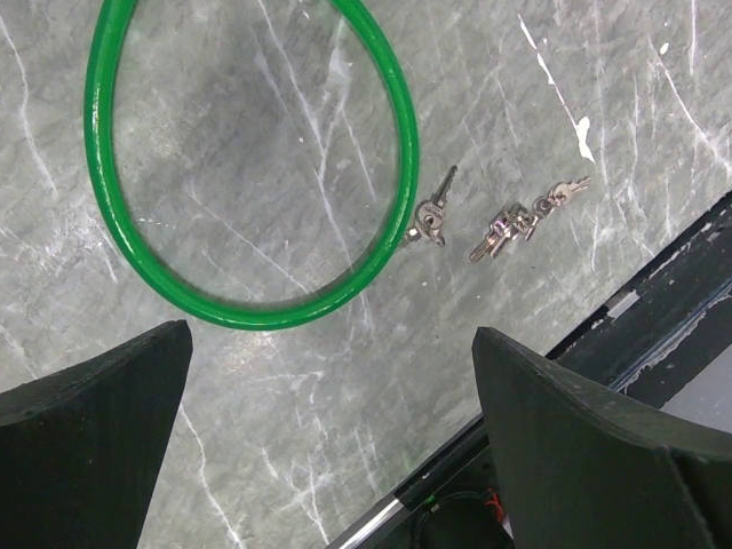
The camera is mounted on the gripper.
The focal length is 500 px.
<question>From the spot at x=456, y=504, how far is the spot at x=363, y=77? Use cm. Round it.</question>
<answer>Approximately 31 cm.</answer>
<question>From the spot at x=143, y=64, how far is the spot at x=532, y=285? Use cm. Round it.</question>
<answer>Approximately 29 cm.</answer>
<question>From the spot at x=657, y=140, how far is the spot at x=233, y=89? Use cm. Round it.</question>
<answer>Approximately 30 cm.</answer>
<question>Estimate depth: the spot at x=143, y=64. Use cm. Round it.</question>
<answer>Estimated at 26 cm.</answer>
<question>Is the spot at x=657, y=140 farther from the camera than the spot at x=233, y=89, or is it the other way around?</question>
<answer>The spot at x=657, y=140 is deeper.</answer>
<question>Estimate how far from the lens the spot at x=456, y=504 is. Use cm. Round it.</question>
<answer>It's about 37 cm away.</answer>
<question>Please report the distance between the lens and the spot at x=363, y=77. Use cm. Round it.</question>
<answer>Looks like 29 cm.</answer>
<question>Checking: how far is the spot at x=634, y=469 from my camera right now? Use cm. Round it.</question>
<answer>Roughly 7 cm from the viewpoint.</answer>
